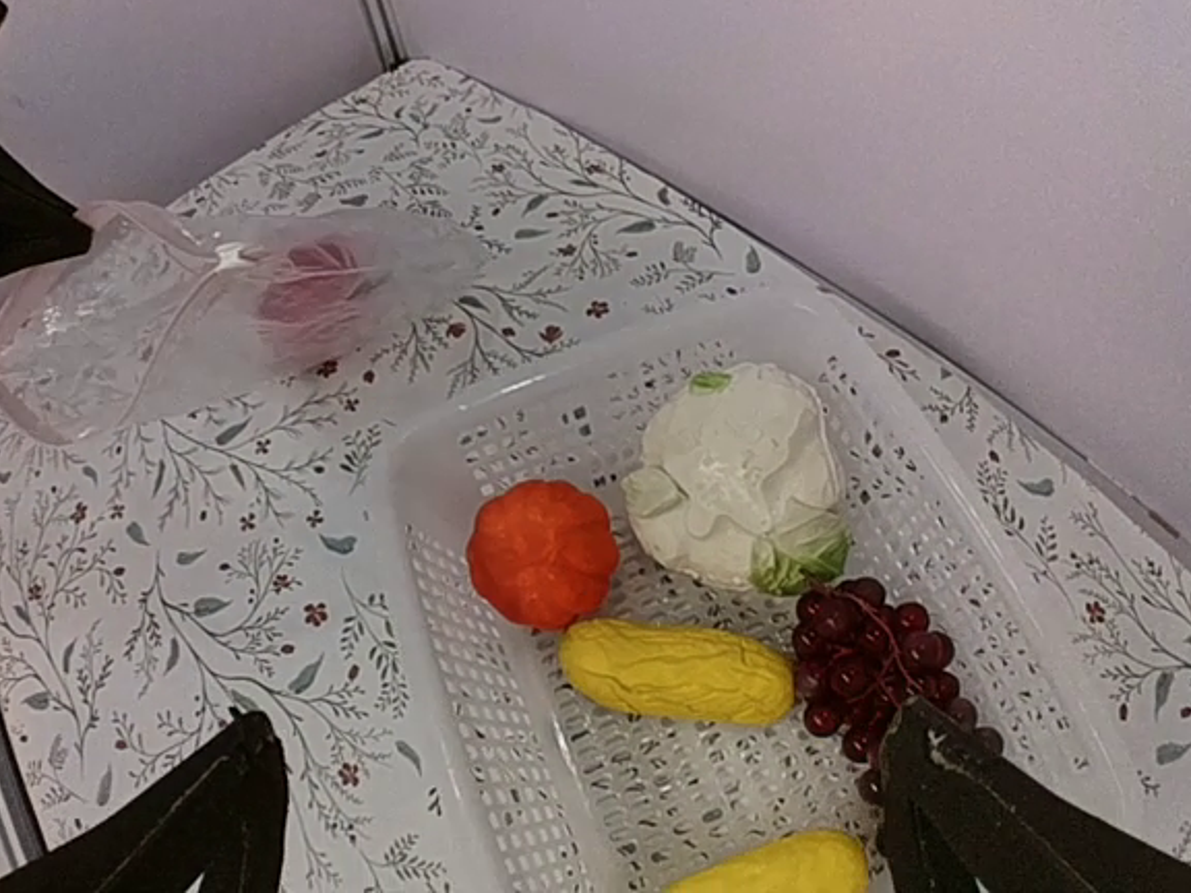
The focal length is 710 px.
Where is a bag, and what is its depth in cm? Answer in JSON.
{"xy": [182, 313], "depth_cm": 24.9}
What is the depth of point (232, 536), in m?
0.447
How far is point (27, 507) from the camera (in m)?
0.484
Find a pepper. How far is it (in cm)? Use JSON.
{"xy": [540, 552], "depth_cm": 34.1}
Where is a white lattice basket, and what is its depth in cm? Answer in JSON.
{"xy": [586, 798], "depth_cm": 32.7}
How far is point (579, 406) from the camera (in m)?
0.373
